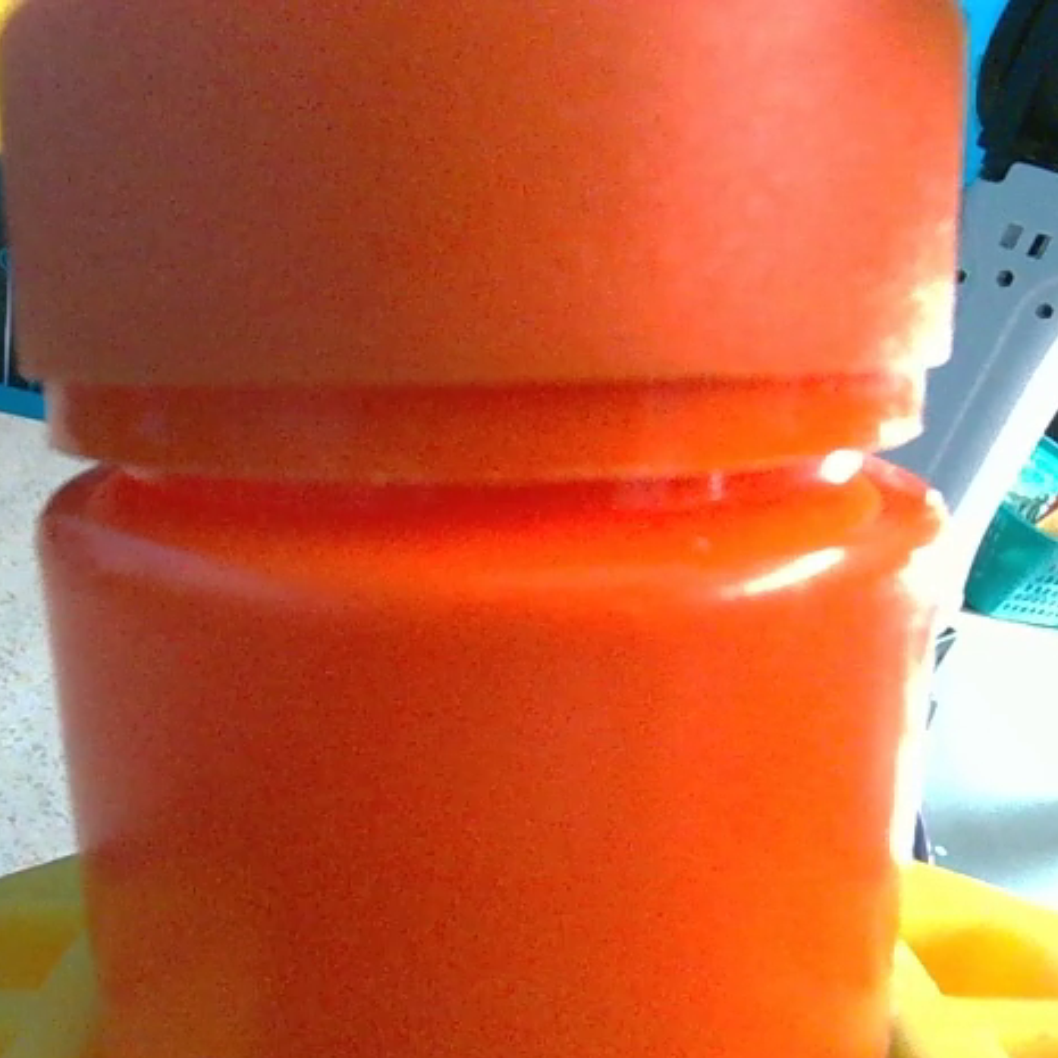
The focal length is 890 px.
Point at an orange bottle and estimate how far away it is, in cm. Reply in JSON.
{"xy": [472, 335], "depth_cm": 4.3}
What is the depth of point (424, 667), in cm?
4.4
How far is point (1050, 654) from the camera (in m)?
0.793
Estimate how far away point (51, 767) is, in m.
0.385
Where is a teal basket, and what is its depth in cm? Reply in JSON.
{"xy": [1034, 579], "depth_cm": 77.8}
